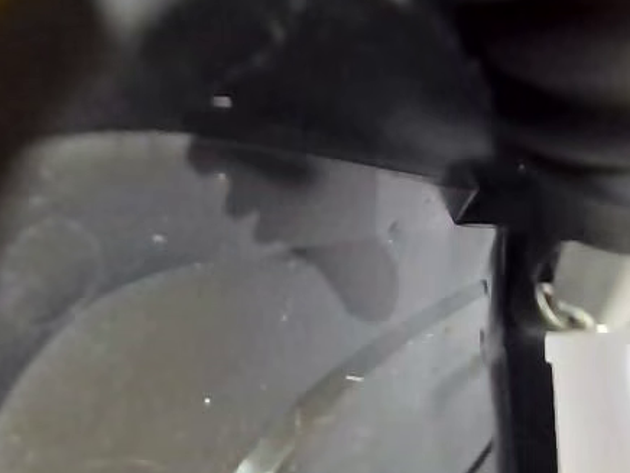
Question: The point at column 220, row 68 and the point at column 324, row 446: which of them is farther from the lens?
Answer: The point at column 324, row 446.

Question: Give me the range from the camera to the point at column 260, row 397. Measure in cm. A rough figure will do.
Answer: 11 centimetres.

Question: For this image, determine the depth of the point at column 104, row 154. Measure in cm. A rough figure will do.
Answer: 8 centimetres.

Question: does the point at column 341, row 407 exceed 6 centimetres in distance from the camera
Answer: Yep.

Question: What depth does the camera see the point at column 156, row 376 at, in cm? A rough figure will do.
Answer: 8 centimetres.

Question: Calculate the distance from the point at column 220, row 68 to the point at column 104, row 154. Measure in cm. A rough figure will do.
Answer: 3 centimetres.

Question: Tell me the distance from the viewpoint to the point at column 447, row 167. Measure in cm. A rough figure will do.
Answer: 18 centimetres.

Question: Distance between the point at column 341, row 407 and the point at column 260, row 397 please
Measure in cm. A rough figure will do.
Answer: 5 centimetres.

